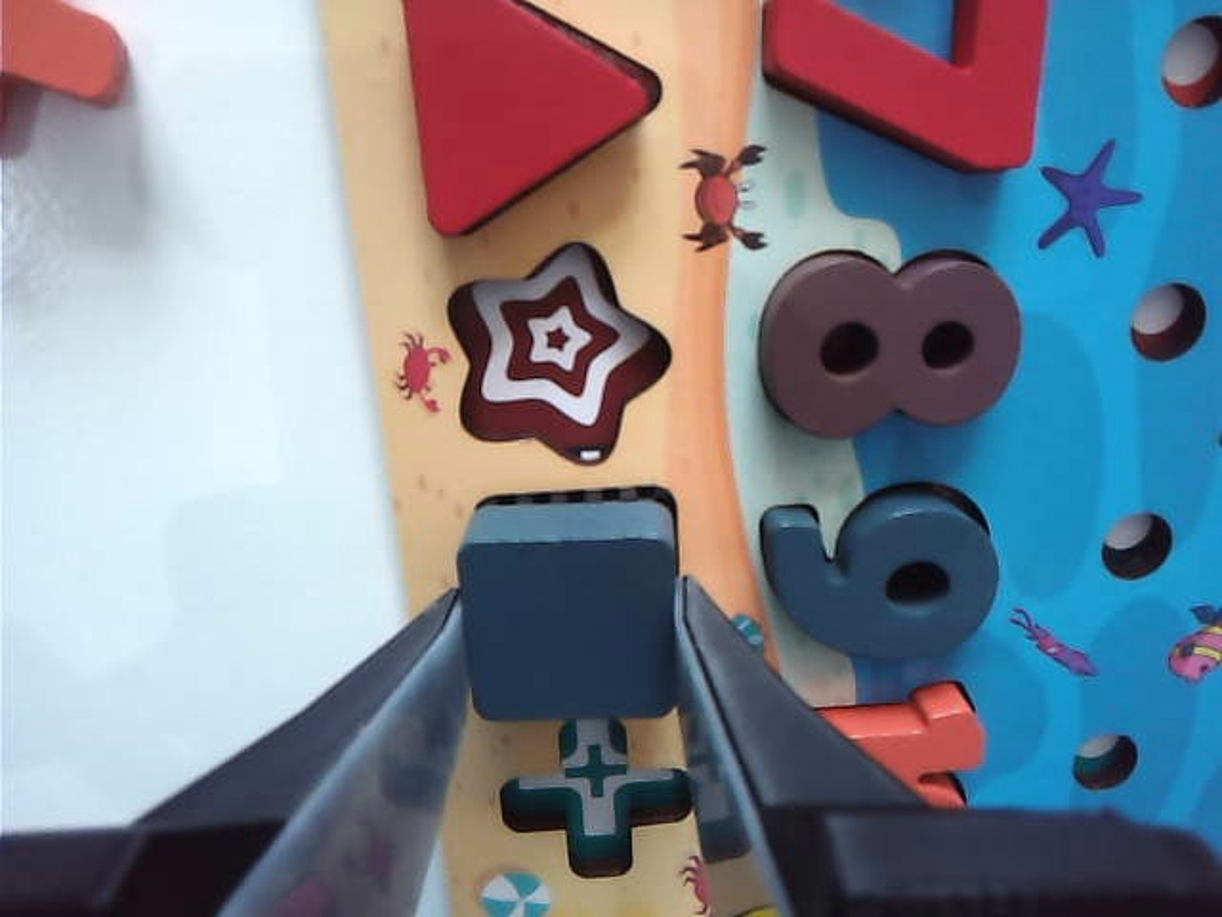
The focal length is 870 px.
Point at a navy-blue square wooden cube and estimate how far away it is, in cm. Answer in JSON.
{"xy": [566, 583], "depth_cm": 11.4}
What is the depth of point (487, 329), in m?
0.140
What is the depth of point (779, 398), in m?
0.134
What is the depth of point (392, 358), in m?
0.137
